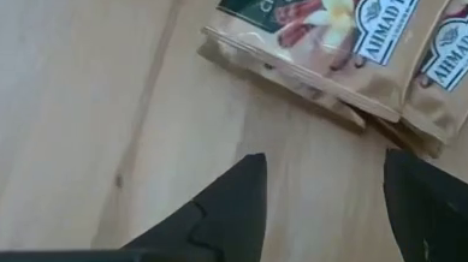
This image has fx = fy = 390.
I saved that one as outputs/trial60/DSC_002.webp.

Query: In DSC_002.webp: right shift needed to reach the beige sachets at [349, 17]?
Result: yes
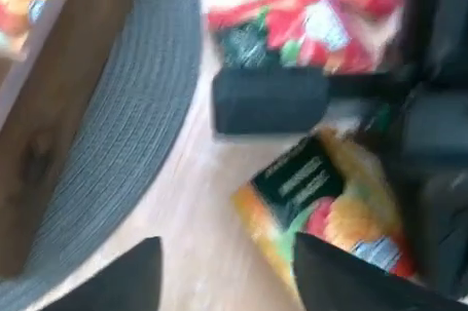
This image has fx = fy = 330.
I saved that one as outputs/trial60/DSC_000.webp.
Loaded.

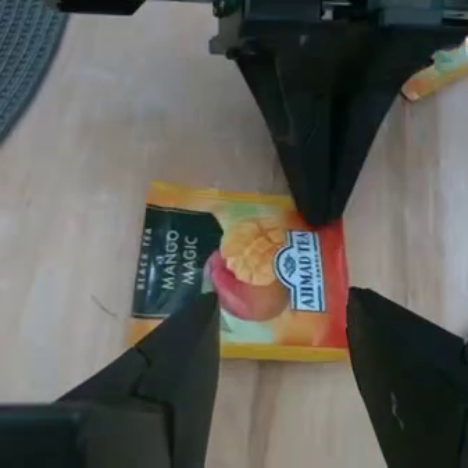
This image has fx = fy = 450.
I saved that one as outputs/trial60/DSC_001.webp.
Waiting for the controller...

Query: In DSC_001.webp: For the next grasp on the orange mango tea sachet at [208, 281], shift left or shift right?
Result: Left, that's it.
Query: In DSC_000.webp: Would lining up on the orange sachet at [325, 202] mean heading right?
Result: yes
